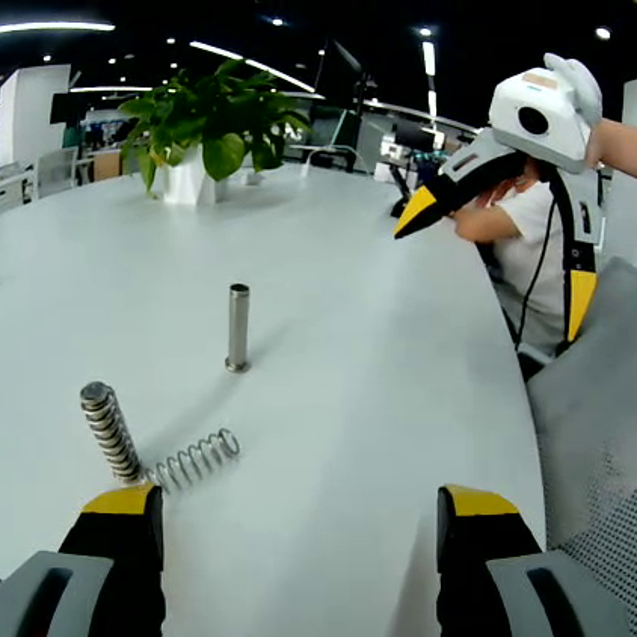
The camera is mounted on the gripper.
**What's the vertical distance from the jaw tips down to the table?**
around 2.5cm

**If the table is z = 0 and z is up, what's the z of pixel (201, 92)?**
around 22.5cm

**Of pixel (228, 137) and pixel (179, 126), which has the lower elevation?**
pixel (228, 137)

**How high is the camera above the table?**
around 14.1cm

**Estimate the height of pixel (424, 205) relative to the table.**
around 11.2cm

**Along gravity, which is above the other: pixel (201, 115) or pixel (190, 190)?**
pixel (201, 115)

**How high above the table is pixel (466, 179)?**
around 14.4cm

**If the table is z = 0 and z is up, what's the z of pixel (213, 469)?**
around 0.0cm

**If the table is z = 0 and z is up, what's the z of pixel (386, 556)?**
around 0.0cm

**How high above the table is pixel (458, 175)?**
around 14.5cm

